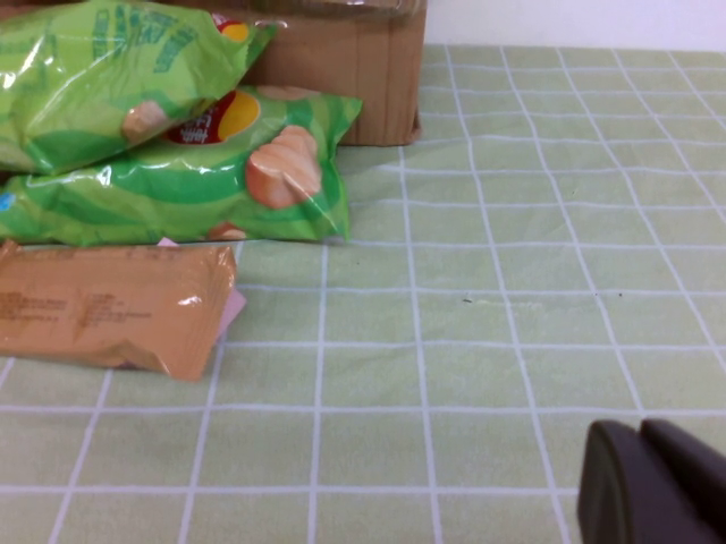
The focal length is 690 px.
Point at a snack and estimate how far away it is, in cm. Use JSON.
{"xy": [102, 74], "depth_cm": 33.5}
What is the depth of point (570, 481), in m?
0.288
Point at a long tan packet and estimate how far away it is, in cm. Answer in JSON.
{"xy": [140, 306], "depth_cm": 28.9}
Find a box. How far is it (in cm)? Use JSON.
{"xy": [361, 57], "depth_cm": 42.7}
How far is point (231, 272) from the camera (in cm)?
30.2
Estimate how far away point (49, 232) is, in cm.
37.1
